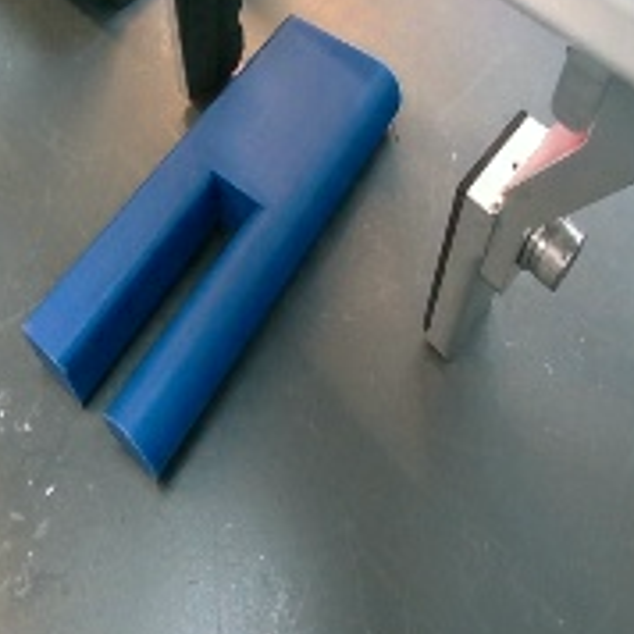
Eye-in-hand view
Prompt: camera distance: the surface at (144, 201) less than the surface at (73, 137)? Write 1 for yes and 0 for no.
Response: 1

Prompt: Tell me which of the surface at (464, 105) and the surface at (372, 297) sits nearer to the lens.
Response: surface at (372, 297)

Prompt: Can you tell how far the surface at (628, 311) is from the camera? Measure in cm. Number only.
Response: 13.6

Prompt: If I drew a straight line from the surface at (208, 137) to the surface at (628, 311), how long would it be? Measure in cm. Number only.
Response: 10.8

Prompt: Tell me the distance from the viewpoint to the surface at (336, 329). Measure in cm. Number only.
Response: 13.4

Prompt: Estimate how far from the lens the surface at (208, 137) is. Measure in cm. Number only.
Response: 13.9

